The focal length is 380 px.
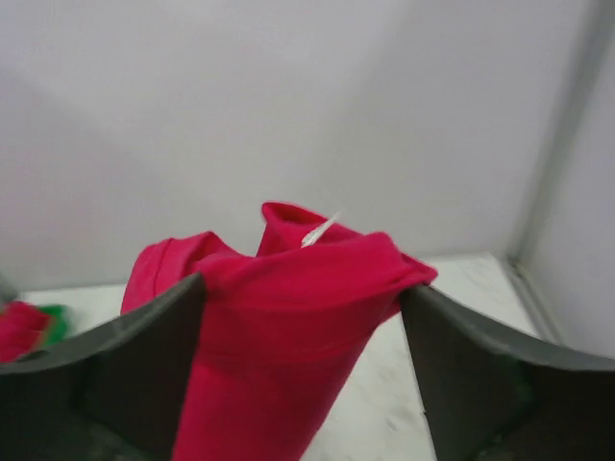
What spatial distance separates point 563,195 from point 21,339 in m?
1.02

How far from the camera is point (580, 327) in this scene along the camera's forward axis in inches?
26.36

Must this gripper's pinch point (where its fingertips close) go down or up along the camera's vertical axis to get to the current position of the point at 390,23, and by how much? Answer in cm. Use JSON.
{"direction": "up", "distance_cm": 31.8}

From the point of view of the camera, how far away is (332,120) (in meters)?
0.63

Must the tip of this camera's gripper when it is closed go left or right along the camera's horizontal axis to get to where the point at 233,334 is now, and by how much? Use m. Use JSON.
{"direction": "left", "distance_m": 0.026}

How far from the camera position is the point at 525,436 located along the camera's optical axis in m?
0.07

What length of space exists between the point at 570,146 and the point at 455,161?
0.621ft

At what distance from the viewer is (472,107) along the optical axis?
607 millimetres

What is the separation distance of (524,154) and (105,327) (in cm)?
73.1

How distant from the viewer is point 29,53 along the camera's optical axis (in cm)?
56.9

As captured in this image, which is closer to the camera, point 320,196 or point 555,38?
point 555,38

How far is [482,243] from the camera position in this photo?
0.79m

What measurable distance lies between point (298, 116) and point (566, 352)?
0.60m

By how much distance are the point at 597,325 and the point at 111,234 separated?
36.98 inches

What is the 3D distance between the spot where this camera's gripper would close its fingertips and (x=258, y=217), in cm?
62.5

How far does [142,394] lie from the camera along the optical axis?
0.305 ft

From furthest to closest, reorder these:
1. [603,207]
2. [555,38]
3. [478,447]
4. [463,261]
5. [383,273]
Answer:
1. [463,261]
2. [603,207]
3. [555,38]
4. [383,273]
5. [478,447]

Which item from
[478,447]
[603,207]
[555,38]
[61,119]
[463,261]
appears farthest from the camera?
[463,261]

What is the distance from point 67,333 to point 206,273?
77.0 cm

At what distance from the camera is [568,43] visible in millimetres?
542

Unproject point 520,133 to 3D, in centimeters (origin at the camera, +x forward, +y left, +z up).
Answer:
(63.2, -36.4, 16.7)

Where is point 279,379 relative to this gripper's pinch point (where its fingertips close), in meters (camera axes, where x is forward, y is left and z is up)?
(0.003, 0.009, -0.040)

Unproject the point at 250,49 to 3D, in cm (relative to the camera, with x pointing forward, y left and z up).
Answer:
(56.0, 8.3, 27.3)

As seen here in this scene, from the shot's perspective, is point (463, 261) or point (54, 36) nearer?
point (54, 36)

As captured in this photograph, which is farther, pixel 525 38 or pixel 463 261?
pixel 463 261

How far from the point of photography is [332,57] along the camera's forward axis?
1.851ft

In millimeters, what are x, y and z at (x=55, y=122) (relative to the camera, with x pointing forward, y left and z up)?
(642, 433, 188)
